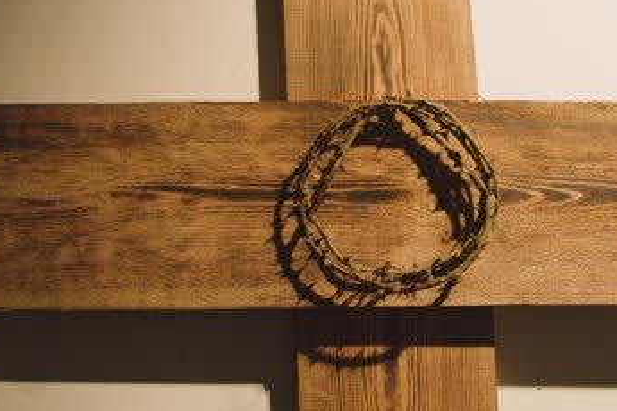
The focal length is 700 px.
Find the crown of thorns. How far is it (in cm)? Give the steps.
Position in the image: (442, 168)
Edges: (295, 215), (490, 168)
Size in the image = √((490 − 295)² + (215 − 168)²) = 201 px
Physical size ≈ 20.0 cm
Depth = focal length × physical size / size in the image = 700 × 20.0 / 201 = 69.7 cm
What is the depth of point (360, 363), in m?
0.708
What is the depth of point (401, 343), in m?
0.710
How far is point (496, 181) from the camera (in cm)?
68.7
